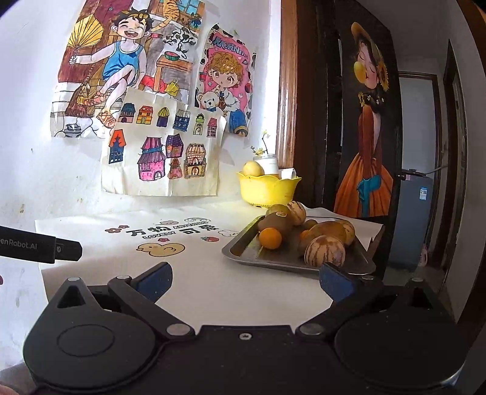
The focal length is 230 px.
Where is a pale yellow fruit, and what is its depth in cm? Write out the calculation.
Position in the image: (252, 167)
Endpoints: (243, 168), (263, 169)
Span in the image = √((263 − 243)² + (169 − 168)²) = 20 px
Real span ≈ 6.0 cm
Depth = focal length × real span ÷ span in the image = 230 × 6.0 ÷ 20 = 69.0 cm
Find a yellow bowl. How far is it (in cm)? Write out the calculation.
Position in the image: (264, 191)
Endpoints: (240, 189), (293, 193)
Span in the image = √((293 − 240)² + (193 − 189)²) = 53 px
Real span ≈ 17.0 cm
Depth = focal length × real span ÷ span in the image = 230 × 17.0 ÷ 53 = 73.8 cm
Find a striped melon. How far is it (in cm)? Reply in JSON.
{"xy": [323, 250], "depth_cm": 25.8}
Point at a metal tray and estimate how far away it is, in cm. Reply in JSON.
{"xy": [245, 250], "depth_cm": 34.3}
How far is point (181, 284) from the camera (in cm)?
22.5
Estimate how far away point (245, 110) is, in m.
0.771
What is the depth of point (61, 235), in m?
0.298
